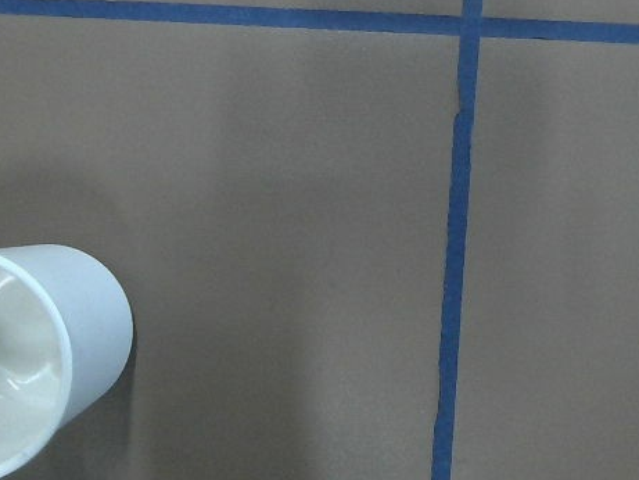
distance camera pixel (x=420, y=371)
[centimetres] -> Around 34 cm
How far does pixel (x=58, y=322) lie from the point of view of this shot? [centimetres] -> Around 26 cm
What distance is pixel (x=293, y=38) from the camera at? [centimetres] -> Around 33 cm
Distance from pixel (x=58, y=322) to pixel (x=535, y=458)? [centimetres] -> Around 25 cm
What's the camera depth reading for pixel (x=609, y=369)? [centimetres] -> Around 34 cm
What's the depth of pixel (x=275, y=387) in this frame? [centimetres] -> Around 35 cm
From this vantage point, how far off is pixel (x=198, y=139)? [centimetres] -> Around 34 cm
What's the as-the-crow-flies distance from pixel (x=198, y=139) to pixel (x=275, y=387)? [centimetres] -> Around 14 cm
